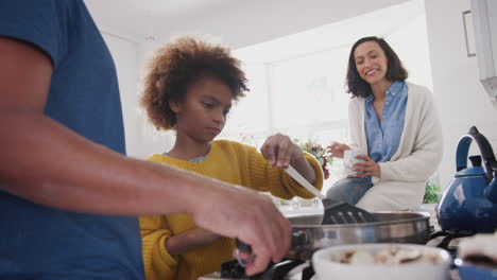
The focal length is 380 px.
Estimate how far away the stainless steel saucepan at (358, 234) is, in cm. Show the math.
Edges: (291, 239), (429, 228)
Actual size ≈ 19.0 cm
Apparent size = √((429 - 291)² + (239 - 228)²) = 138 px
Distance = focal length · actual size / apparent size = 380 · 19.0 / 138 = 52.3 cm
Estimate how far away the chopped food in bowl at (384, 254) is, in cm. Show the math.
Edges: (340, 257), (439, 257)
Actual size ≈ 9.8 cm
Apparent size = 439 - 340 = 99 px
Distance = focal length · actual size / apparent size = 380 · 9.8 / 99 = 37.6 cm
